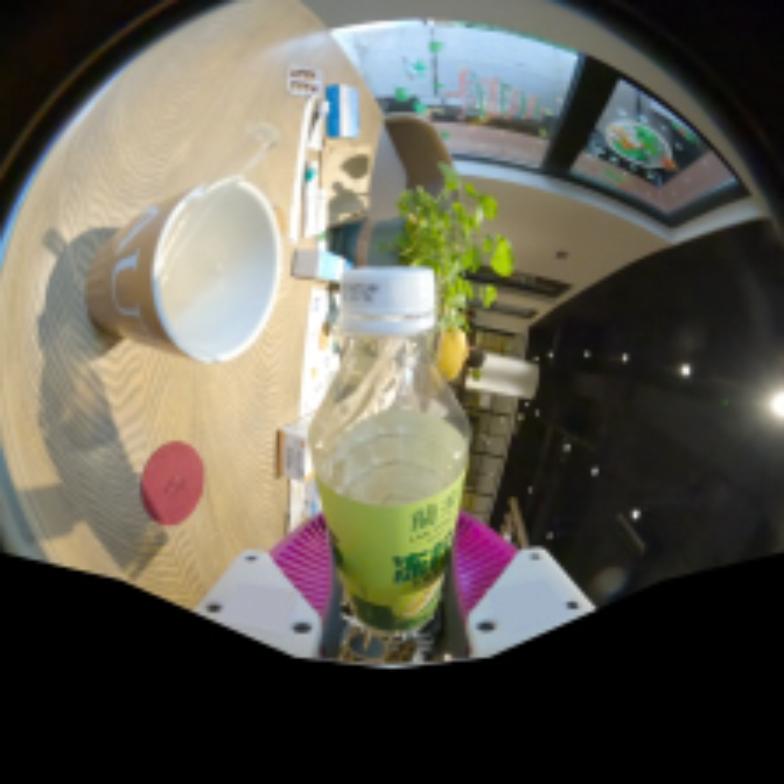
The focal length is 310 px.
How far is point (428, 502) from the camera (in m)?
0.085
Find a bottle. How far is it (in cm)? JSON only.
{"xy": [390, 439], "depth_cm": 8.3}
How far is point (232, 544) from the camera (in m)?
0.337
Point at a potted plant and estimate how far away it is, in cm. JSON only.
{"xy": [446, 232], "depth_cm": 43.6}
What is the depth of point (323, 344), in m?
0.533
